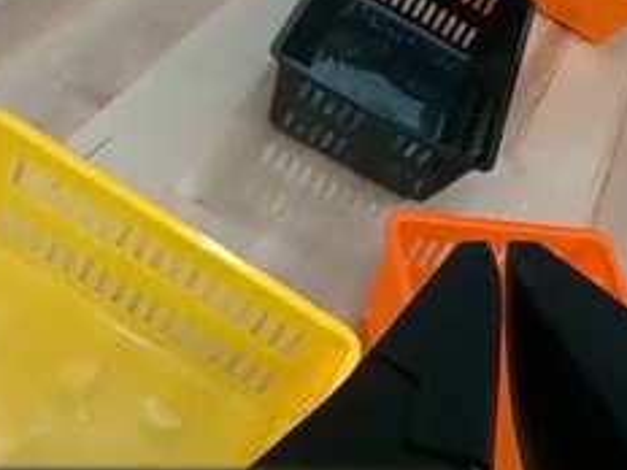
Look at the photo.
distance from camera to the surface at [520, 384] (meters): 0.093
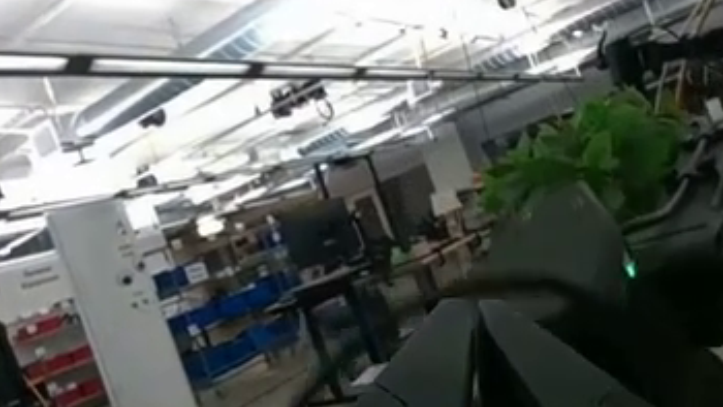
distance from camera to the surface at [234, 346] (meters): 5.564
